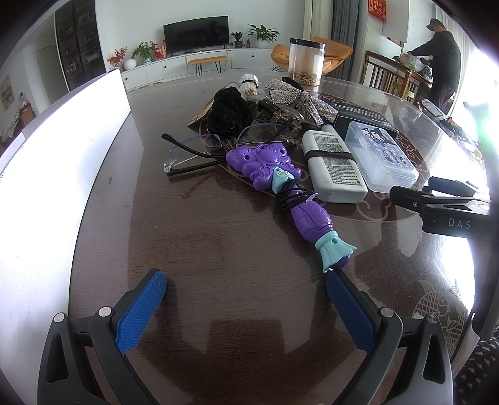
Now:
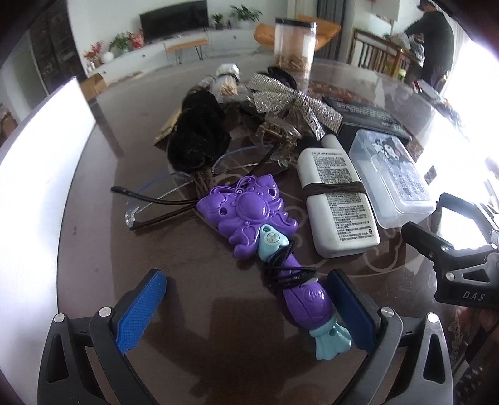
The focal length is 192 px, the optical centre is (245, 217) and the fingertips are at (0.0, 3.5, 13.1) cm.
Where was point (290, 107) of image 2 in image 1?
[297, 102]
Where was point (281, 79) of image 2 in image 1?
[291, 84]
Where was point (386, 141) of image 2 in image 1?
[374, 130]
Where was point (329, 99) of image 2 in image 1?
[329, 101]
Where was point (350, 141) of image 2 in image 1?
[345, 131]
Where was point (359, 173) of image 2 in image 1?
[350, 150]
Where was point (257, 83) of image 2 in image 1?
[272, 84]
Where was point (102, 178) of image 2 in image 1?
[137, 149]
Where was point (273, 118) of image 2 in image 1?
[285, 106]
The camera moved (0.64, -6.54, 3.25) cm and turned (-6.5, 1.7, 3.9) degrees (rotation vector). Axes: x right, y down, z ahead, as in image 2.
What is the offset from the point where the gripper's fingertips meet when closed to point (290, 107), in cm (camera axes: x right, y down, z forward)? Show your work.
In image 1: (297, 102)
Lens distortion: too large to triangulate
Estimated depth ~ 14.2 cm
Right of the camera ~ 3.9 cm
Down from the camera ~ -9.4 cm
Offset = (right, down, depth) - fingertips = (3.9, -9.4, 14.2) - (0.0, 3.5, 13.1) = (3.9, -12.9, 1.1) cm
Between the fingers? no
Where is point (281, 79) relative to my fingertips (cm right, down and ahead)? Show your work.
In image 1: (291, 84)
Lens distortion: too large to triangulate
Estimated depth ~ 18.6 cm
Right of the camera ~ 4.4 cm
Down from the camera ~ -16.7 cm
Offset = (right, down, depth) - fingertips = (4.4, -16.7, 18.6) - (0.0, 3.5, 13.1) = (4.4, -20.2, 5.5) cm
Between the fingers? no
